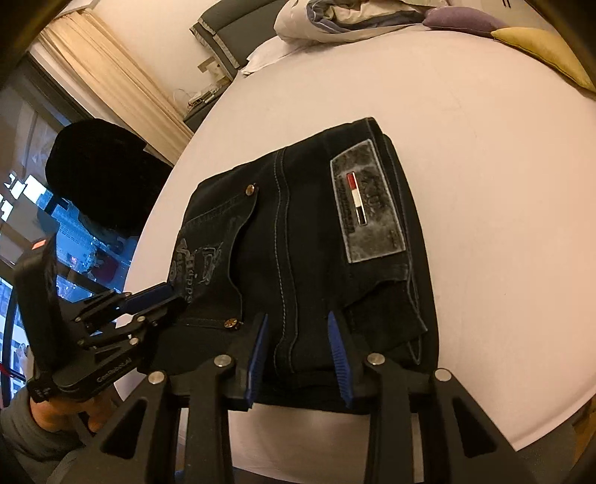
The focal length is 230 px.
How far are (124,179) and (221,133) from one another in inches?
31.24

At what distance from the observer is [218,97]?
1433 millimetres

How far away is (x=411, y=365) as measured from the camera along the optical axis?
0.105 metres

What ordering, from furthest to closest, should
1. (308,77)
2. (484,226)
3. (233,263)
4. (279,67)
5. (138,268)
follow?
(279,67), (308,77), (138,268), (233,263), (484,226)

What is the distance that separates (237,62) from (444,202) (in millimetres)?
1989

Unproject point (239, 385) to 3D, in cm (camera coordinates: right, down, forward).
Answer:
(-2.0, 4.5, 6.9)

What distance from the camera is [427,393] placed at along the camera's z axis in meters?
0.061

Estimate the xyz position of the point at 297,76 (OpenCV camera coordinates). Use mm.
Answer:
(4, -536, 538)

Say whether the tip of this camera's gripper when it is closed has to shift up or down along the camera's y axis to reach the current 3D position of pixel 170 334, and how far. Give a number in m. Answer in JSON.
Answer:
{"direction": "down", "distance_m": 0.042}

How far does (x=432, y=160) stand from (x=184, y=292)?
0.295m

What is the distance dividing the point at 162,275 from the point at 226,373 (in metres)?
0.305

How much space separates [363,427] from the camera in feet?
0.376

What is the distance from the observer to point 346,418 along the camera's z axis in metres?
0.123

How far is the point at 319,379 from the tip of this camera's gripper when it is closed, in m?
0.046

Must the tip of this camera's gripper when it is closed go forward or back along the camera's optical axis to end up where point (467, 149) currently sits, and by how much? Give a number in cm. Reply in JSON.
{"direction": "forward", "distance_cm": 4.3}

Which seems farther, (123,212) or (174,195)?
(123,212)

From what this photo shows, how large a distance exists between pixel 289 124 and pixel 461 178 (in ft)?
0.982

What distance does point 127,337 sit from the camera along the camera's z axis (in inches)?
6.14

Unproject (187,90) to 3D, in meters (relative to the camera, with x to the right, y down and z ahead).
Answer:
(-0.992, -1.496, 1.521)

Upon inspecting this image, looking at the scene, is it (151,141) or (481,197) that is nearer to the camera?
(481,197)

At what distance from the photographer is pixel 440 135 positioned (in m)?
0.196

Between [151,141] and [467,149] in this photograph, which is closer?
[467,149]

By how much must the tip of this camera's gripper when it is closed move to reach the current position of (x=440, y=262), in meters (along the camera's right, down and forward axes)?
(0.104, -0.031, 0.016)

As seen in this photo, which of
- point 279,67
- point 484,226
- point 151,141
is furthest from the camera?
point 151,141

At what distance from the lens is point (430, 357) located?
105 mm

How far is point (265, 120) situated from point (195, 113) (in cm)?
165.1

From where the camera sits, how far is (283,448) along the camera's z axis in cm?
12.7
